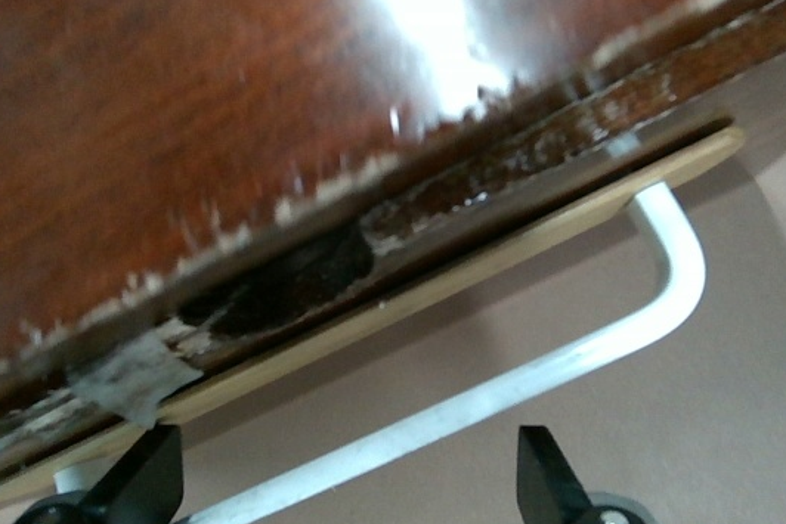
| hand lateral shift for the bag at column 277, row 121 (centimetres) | No bag visible |
| pixel of the white handle | column 500, row 388 |
